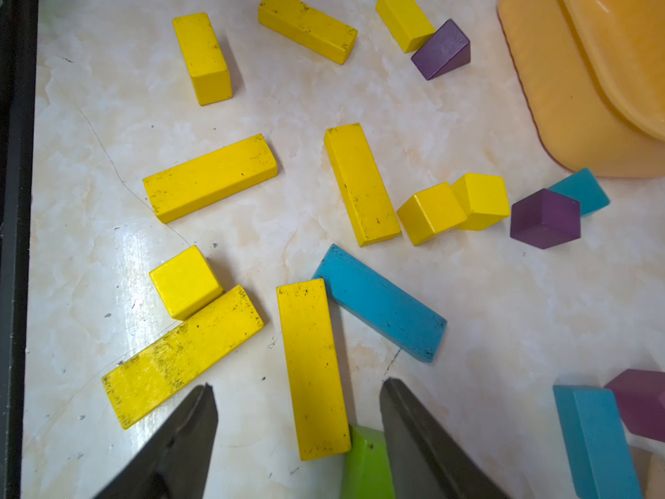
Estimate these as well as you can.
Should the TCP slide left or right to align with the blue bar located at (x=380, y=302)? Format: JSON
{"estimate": "right"}
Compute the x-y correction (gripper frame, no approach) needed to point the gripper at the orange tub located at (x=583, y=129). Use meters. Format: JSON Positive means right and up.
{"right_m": 0.221, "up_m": 0.062}
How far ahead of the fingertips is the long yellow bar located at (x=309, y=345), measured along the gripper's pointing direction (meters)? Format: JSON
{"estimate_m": 0.059}
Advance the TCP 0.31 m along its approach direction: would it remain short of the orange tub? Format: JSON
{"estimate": false}
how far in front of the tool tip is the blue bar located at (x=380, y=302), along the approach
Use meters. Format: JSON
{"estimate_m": 0.086}
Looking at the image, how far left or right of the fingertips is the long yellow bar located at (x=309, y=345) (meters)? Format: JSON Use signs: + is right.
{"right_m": 0.005}
